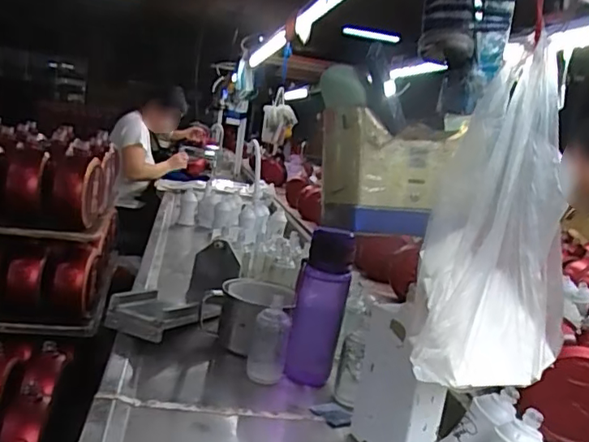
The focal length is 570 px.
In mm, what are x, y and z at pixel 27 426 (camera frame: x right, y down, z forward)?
(-369, 285, 786)

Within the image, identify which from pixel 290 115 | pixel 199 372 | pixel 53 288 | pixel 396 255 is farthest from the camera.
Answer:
pixel 290 115

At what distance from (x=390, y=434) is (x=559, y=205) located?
12.54 inches

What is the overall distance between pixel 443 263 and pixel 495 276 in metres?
0.054

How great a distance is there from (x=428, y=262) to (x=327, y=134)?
19.2 centimetres

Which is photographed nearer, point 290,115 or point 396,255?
point 396,255

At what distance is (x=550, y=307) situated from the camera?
0.592m

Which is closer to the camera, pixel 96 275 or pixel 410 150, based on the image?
pixel 410 150

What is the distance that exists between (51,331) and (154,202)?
1.638 metres

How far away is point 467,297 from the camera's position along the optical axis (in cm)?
50.8

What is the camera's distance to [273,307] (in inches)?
31.76

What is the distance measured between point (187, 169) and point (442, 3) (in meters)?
2.131

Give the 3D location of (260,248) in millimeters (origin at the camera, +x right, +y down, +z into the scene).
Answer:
(-77, 61, 1273)

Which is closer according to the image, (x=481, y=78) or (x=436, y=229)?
(x=436, y=229)

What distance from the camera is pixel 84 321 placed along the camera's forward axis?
1072mm

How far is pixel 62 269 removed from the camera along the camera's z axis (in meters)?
1.038

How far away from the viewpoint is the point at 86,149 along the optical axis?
103.2 cm

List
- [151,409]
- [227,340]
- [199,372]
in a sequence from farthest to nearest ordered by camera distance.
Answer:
[227,340], [199,372], [151,409]

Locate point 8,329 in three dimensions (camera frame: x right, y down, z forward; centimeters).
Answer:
(-51.5, 19.5, 102.1)

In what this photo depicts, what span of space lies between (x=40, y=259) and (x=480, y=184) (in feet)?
2.634

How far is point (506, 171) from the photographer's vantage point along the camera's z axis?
528mm

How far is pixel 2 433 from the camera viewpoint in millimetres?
781

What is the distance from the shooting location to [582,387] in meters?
0.678
